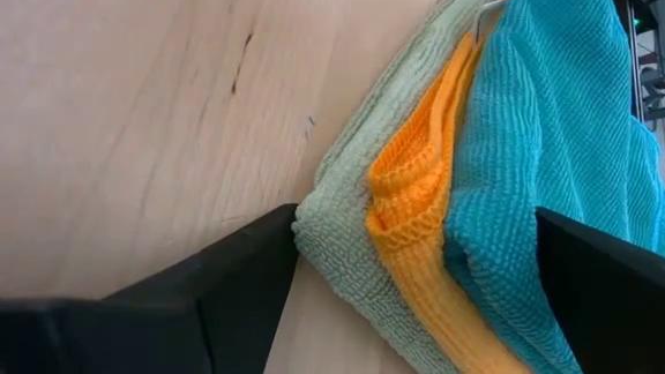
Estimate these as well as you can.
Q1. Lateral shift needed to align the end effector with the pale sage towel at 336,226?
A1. 1.9 cm to the left

